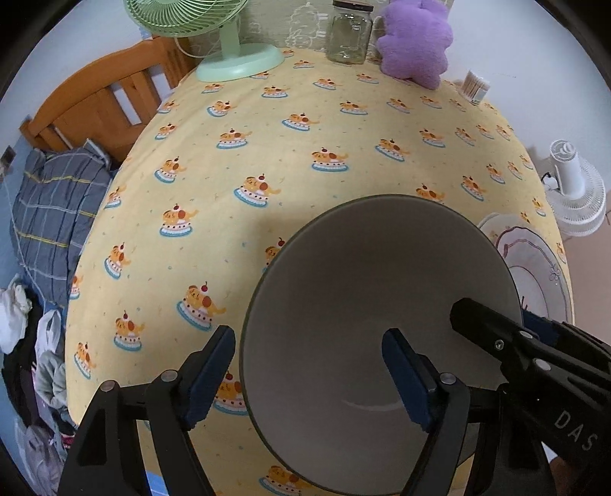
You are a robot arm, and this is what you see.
<question>Estimate depth: the point at column 168, row 159. Use m.</question>
<answer>0.222 m</answer>
<question>From the camera's point of view, which is nearer: the point at column 383, row 115 or the point at column 154, row 373?</question>
<answer>The point at column 154, row 373</answer>
<question>Looking at this photo, is the bench located at column 306, row 114 farther from the camera than the point at column 456, row 318?</question>
<answer>Yes</answer>
<question>the point at column 459, row 91 further from lens than the point at column 476, row 242</question>
<answer>Yes</answer>
<question>Please report the distance between the lens and the point at column 333, row 119. Use m.</question>
<answer>0.249 m</answer>
